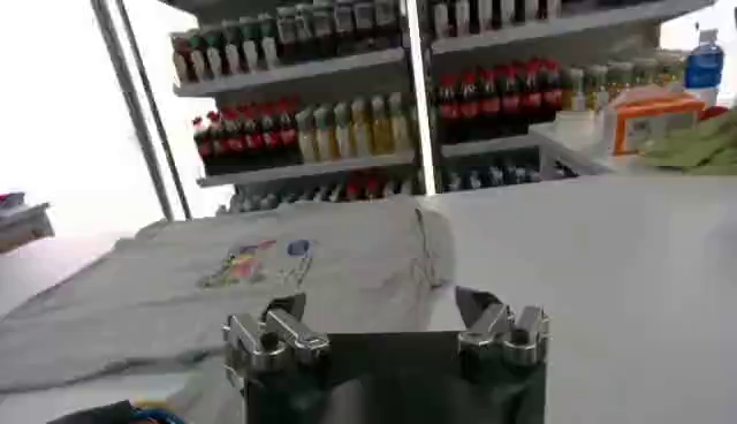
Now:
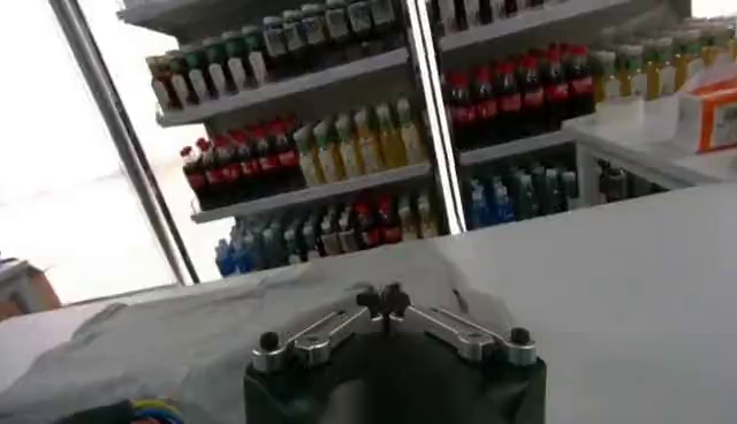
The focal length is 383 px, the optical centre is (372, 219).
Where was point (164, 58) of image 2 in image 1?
[185, 35]
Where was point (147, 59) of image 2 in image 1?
[171, 34]
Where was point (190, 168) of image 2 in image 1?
[200, 137]
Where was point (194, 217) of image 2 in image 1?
[198, 181]
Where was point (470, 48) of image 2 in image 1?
[460, 54]
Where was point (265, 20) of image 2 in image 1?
[279, 10]
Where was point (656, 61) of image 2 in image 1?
[618, 82]
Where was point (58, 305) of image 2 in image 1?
hidden
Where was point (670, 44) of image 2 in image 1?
[631, 68]
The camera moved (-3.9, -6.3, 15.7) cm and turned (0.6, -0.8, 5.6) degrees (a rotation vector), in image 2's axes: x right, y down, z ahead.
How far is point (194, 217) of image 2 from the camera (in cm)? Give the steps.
Match in image 1: (198, 181)
Lens distortion: small
With the camera's turn undone = (198, 181) rotated by (-0.6, 0.8, -5.6) degrees = (202, 202)
Parallax in y = 202 - 217 = -15 px
Pixels from centre = 202 - 219 = -17 px
Depth = (focal length · move down - pixels from centre · move ahead) / parallax = (383 · (-6.3) - (-17) · 15.7) / (-15) = (-2412.9 - (-266.9)) / (-15) = -2146 / (-15) = 143.1 cm
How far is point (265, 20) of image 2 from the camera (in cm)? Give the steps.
Match in image 1: (279, 10)
Lens distortion: small
With the camera's turn undone = (279, 10) rotated by (-0.6, 0.8, -5.6) degrees = (266, 26)
Parallax in y = 26 - 20 = 6 px, too small to triangulate
Estimated depth ≈ 122.7 cm
